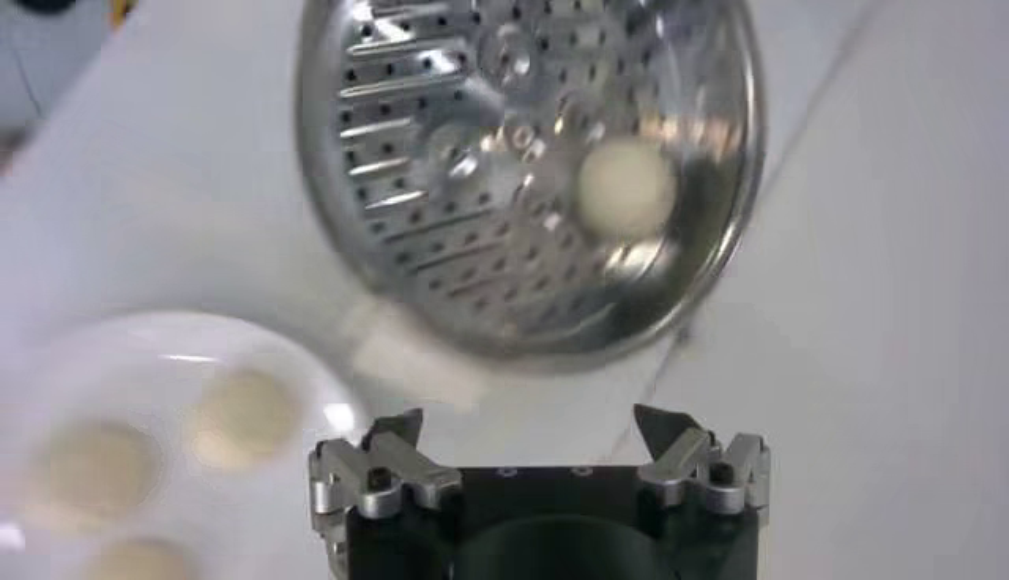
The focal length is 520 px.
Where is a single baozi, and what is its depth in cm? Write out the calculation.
Pixel: (626, 182)
Edges: (627, 136), (627, 243)
Span in pixels = 243 - 136 = 107 px
True span ≈ 7.5 cm
Depth = focal length * true span / span in pixels = 520 * 7.5 / 107 = 36.4 cm
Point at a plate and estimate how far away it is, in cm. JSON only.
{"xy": [174, 355], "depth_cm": 41.2}
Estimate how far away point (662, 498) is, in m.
0.150
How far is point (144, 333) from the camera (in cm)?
39.6
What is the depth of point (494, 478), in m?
0.160
